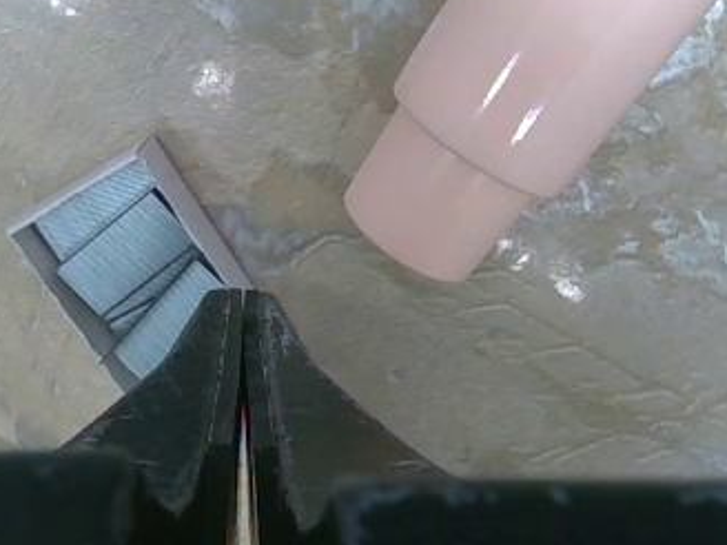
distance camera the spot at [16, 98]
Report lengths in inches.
6.0in.
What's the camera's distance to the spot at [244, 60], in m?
0.150m.
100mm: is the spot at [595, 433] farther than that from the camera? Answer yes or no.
Yes.
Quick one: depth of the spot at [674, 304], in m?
0.170m.
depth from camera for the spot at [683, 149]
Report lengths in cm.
15.8cm.
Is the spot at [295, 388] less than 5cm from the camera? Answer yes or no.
No.
